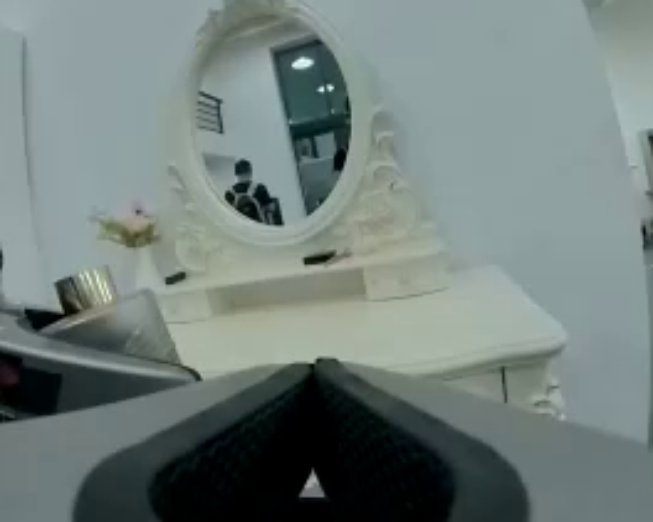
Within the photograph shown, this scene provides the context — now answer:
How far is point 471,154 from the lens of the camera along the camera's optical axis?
84.6 centimetres

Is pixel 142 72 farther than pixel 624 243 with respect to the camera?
Yes

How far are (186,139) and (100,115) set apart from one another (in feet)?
1.321

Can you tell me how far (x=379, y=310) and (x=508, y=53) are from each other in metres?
0.692

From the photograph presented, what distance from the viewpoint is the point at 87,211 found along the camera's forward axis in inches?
44.00

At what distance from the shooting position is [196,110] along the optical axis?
96.5 cm

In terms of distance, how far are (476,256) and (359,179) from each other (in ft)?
1.119

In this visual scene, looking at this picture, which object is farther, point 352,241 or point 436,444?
point 352,241

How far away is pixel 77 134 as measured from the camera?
108.3 cm

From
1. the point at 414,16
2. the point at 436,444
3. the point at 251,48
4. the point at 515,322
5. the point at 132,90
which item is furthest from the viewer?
the point at 132,90

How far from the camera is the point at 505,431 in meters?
0.074

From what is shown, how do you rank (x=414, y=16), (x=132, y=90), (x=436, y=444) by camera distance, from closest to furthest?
1. (x=436, y=444)
2. (x=414, y=16)
3. (x=132, y=90)

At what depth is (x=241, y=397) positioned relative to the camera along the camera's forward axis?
0.091 m

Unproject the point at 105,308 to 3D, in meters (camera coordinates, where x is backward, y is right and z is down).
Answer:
(-0.176, -0.111, 0.027)

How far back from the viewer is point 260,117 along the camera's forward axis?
0.961m

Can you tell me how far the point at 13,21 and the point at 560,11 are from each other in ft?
6.692

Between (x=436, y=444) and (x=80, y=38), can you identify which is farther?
(x=80, y=38)

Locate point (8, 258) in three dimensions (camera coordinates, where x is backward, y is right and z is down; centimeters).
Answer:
(-109.4, -111.4, 4.4)

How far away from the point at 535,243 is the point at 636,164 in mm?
3651

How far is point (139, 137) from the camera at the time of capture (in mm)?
1025

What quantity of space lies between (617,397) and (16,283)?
6.228 feet

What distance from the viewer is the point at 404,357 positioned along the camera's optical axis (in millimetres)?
510

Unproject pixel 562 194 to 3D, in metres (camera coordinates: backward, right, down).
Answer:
(-0.817, 0.575, -0.141)
